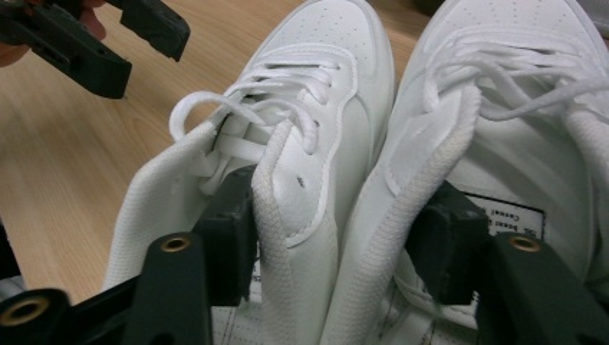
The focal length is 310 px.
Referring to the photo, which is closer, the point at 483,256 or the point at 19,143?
the point at 483,256

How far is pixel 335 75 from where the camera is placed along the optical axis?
148 millimetres

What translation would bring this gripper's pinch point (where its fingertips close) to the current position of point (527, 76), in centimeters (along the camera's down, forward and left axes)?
(-4.5, 1.2, -8.1)

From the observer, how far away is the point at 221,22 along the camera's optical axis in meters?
0.309

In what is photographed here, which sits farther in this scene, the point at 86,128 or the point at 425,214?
the point at 86,128

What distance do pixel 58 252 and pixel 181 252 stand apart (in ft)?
0.719

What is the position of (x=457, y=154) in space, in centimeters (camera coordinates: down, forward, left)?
(-0.4, 7.6, -3.7)

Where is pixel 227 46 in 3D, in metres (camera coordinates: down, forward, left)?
(-0.116, 0.288, 0.070)

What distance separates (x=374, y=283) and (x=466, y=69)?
9.2 cm

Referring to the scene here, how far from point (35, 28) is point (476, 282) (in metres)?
0.186

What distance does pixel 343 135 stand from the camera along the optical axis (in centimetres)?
13.3

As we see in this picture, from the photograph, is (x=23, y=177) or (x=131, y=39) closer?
(x=23, y=177)

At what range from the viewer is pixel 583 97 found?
10.3 cm

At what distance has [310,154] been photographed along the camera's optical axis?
0.117 m

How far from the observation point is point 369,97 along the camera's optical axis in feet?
0.498

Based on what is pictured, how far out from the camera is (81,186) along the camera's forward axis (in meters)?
0.243

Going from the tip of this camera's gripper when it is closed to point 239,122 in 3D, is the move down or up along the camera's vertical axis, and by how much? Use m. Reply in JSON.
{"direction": "up", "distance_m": 0.026}

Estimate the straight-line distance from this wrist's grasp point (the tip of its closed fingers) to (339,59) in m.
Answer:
0.076

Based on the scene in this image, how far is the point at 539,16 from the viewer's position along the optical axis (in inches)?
5.87

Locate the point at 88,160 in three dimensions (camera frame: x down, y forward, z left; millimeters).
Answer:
(-10, 255, 177)

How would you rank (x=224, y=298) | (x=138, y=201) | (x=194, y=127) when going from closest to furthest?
(x=224, y=298), (x=138, y=201), (x=194, y=127)

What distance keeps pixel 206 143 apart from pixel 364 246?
0.059 m

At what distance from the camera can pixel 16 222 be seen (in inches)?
9.42

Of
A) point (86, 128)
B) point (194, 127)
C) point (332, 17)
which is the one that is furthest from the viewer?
point (86, 128)

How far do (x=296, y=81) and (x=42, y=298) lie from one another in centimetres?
11.7

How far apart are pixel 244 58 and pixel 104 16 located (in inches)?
8.89

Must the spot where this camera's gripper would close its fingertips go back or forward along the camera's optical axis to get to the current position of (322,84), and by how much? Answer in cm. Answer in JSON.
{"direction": "forward", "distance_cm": 2.9}
